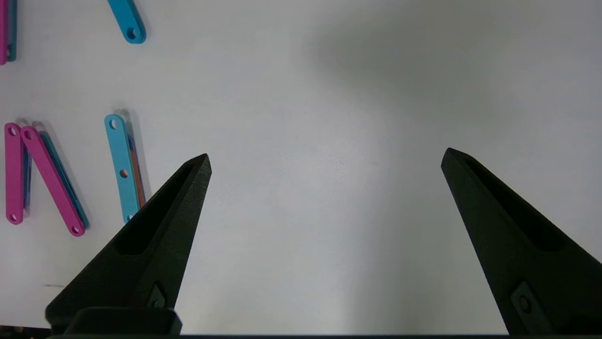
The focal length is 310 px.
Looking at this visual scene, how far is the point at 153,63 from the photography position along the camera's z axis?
0.915ft

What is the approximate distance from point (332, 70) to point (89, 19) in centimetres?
22.9

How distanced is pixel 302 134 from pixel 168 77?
5.32 inches

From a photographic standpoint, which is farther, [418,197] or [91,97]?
[91,97]

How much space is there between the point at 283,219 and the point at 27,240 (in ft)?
1.116

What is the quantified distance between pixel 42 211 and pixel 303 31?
14.52 inches

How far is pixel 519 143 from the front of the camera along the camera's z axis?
23.7 cm

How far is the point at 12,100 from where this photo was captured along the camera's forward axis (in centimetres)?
32.3

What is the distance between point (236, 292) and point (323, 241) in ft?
0.389

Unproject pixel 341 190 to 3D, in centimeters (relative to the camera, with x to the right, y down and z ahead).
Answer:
(3.4, 1.5, 27.7)

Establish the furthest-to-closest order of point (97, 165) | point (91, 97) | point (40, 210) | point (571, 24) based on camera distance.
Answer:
1. point (40, 210)
2. point (97, 165)
3. point (91, 97)
4. point (571, 24)

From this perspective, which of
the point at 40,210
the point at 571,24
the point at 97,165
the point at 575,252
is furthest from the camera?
the point at 40,210

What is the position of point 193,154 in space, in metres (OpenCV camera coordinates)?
(-0.107, -0.019, 0.297)

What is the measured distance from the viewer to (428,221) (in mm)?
268

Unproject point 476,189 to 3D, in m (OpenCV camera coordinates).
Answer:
(0.055, 0.005, 0.098)

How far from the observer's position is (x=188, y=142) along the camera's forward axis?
0.295 meters

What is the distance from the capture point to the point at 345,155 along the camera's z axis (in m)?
0.267

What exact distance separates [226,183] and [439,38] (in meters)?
0.221

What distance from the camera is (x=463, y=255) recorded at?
27.0 cm

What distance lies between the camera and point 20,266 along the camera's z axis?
39.7 cm

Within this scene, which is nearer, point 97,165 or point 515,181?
point 515,181

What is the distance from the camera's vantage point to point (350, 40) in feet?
0.793

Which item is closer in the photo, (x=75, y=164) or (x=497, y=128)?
(x=497, y=128)
